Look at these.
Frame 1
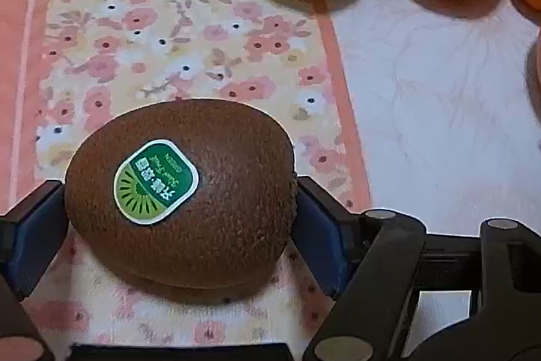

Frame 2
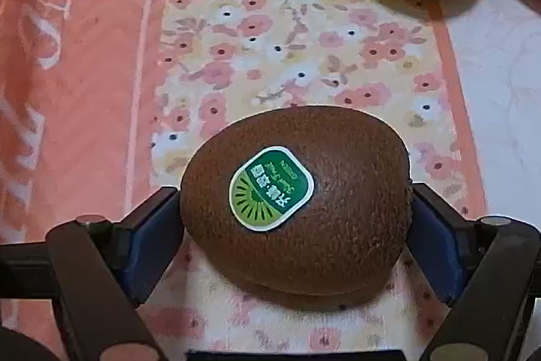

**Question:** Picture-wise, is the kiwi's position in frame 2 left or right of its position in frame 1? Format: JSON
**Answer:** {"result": "right"}

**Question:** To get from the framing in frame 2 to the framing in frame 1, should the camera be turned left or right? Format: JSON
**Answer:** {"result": "right"}

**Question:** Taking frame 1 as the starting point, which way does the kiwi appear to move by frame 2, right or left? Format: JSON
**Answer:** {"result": "right"}

